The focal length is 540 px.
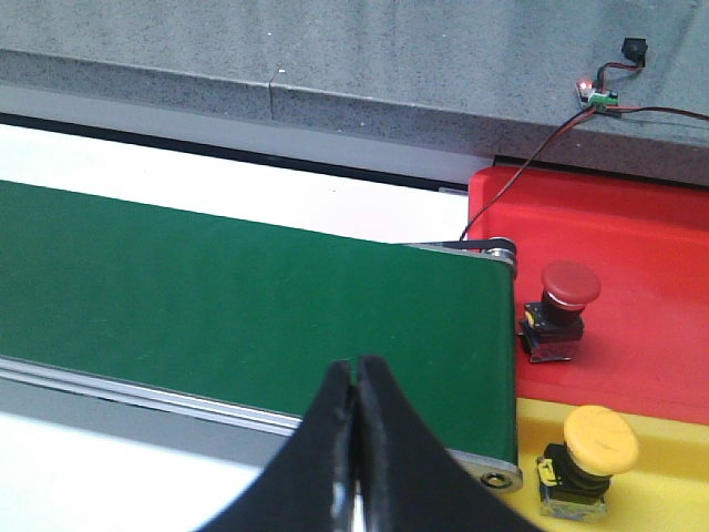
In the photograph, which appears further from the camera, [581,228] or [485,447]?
[581,228]

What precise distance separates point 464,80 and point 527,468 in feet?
1.170

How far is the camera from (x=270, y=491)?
6.9cm

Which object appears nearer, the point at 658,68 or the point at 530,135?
the point at 530,135

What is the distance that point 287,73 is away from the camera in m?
0.527

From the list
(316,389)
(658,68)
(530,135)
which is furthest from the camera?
(658,68)

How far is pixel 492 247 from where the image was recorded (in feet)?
1.320

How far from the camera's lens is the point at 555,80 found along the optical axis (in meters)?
0.543

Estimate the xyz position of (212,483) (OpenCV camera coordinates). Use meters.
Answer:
(-0.086, 0.142, 0.340)

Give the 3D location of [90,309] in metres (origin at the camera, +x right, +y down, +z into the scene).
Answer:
(-0.163, 0.035, 0.344)

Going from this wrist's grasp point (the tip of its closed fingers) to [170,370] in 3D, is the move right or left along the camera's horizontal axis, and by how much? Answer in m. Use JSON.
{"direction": "left", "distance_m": 0.107}

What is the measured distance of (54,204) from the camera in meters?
0.416

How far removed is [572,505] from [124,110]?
1.758 ft

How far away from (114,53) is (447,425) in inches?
18.69

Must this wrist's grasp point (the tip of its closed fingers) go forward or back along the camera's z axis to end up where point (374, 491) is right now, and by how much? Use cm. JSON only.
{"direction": "back", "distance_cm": 4.5}

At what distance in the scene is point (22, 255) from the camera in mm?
377

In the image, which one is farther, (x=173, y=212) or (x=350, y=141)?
(x=350, y=141)

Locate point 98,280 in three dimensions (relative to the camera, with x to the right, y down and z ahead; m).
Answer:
(-0.167, 0.018, 0.362)

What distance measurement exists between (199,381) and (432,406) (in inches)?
5.18

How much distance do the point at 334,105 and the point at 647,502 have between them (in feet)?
1.285

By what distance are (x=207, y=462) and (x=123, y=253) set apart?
15.2 cm

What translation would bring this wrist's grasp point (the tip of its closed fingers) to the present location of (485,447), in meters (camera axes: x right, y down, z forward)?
(0.068, 0.070, 0.173)

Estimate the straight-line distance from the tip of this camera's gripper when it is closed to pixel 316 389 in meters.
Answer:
0.200

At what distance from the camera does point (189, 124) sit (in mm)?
572

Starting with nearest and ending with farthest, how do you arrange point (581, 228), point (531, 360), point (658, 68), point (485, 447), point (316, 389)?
point (485, 447)
point (316, 389)
point (531, 360)
point (581, 228)
point (658, 68)

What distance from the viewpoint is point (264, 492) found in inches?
2.70

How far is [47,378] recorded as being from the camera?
1.037 feet
